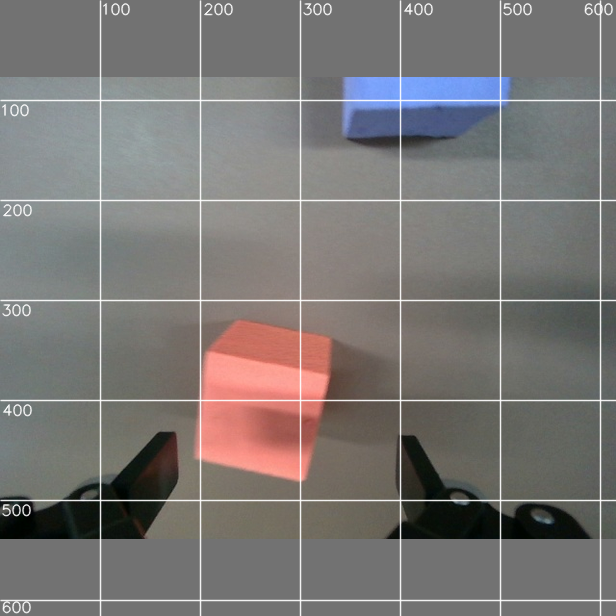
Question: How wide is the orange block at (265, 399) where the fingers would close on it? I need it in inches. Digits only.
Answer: 2.3

